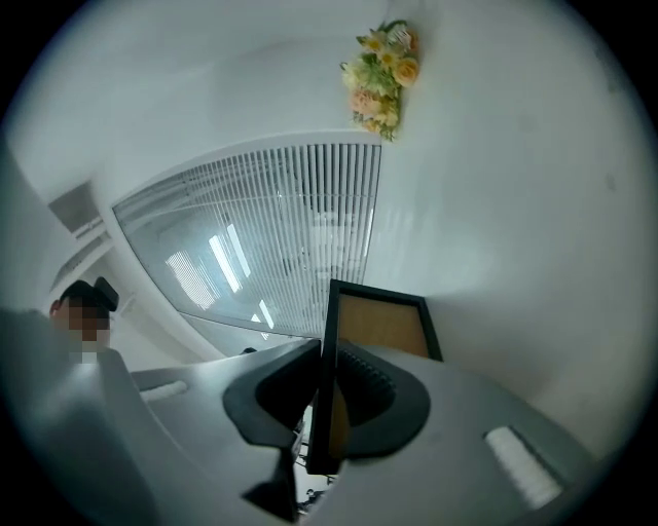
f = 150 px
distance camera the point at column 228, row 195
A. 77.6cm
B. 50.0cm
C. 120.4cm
B
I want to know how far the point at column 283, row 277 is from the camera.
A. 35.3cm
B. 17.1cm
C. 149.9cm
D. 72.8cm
D
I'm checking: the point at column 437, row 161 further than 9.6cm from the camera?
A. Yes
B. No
A
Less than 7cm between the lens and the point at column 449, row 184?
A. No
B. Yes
A
